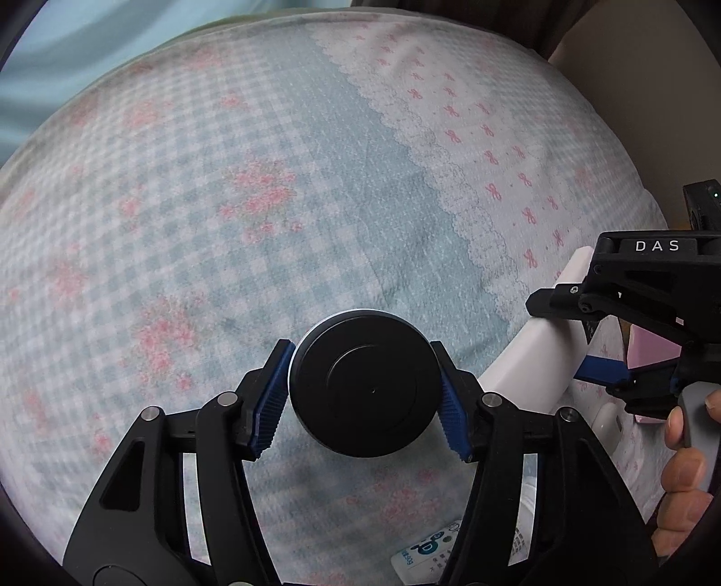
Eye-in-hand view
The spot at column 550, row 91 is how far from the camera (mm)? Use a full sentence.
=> The spot at column 550, row 91 lies at roughly 315 mm from the camera.
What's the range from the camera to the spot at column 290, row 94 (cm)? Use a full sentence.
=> Measured from the camera, the spot at column 290, row 94 is 19.1 cm away.
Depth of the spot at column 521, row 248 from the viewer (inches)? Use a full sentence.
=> The range from the camera to the spot at column 521, row 248 is 7.4 in.
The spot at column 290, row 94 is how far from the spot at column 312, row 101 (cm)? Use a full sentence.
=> Taking depth into account, the spot at column 312, row 101 and the spot at column 290, row 94 are 2.1 cm apart.
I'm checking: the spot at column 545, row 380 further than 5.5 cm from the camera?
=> yes
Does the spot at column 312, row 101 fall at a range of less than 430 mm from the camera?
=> yes
